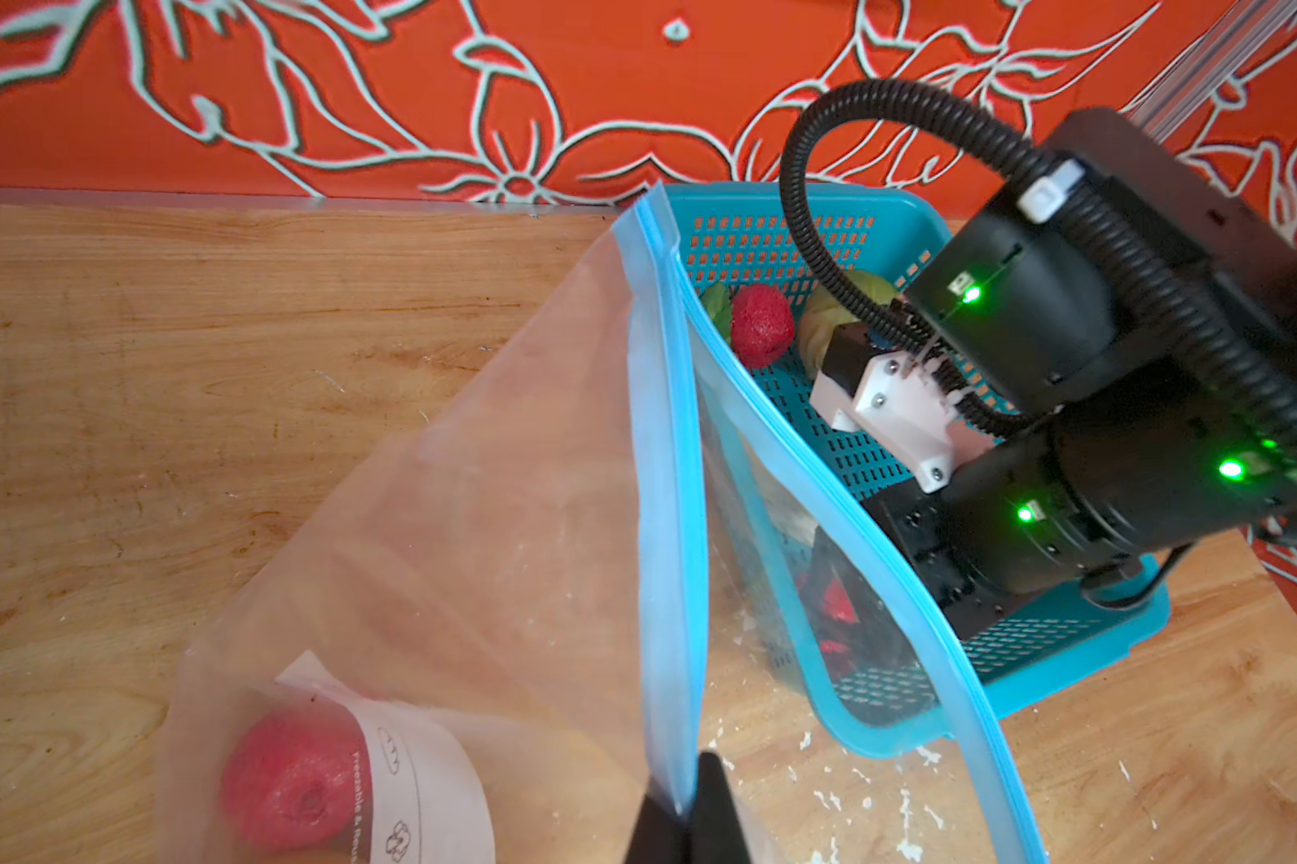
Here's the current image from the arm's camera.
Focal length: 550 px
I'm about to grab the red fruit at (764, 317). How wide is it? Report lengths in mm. Probably around 51 mm.
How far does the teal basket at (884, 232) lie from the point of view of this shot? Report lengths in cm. The depth is 46.9 cm.
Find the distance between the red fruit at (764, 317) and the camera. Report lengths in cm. Estimated at 42.4 cm.
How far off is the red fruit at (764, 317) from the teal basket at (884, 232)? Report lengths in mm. ~142 mm
